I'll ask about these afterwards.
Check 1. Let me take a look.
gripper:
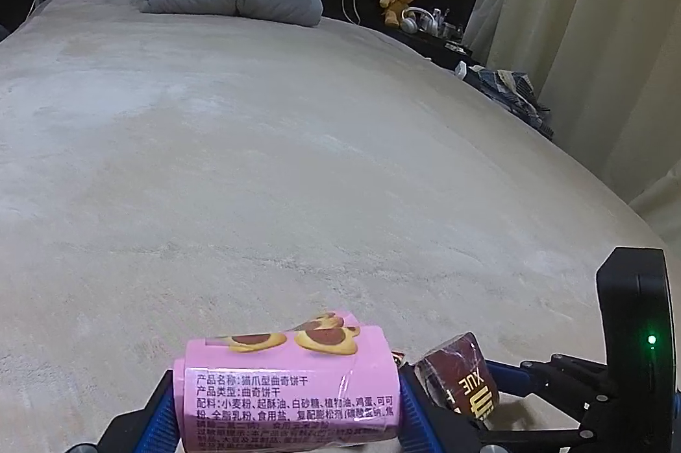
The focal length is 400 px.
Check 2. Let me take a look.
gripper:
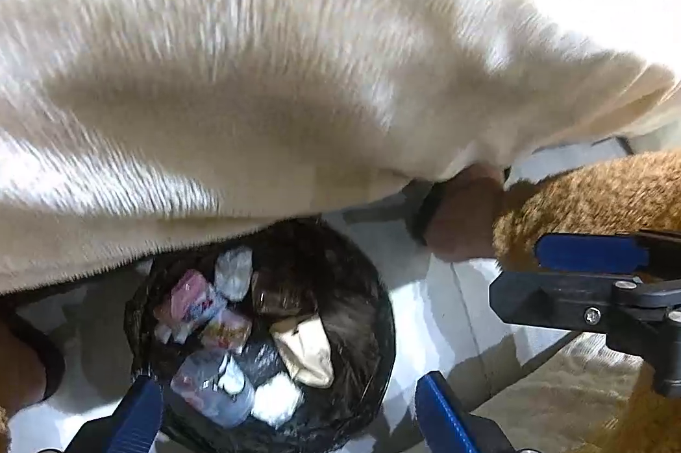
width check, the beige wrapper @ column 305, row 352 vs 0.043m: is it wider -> Yes
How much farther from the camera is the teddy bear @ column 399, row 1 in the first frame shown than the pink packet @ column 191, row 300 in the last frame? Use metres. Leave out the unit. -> 1.168
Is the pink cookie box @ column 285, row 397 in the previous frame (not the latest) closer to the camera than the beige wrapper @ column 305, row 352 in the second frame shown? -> Yes
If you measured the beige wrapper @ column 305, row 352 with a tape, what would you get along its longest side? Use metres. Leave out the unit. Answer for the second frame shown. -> 0.082
